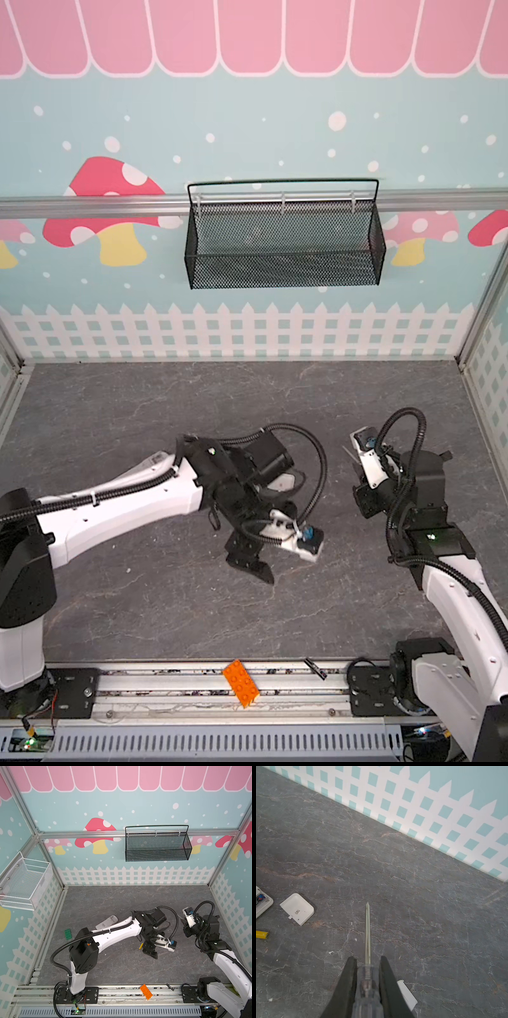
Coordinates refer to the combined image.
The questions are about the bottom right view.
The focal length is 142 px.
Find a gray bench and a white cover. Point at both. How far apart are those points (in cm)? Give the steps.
Gray bench: pixel (431, 896), depth ~ 35.1 cm
White cover: pixel (297, 909), depth ~ 26.9 cm
Offset across the image ~ 29.3 cm
Depth offset = 35.1 - 26.9 = 8.2 cm
Distance = sqrt(offset across the image**2 + depth offset**2) = sqrt(29.3**2 + 8.2**2) = 30.4 cm
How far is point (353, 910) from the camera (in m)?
0.29
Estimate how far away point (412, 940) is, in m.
0.28
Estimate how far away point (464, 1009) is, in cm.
23.6
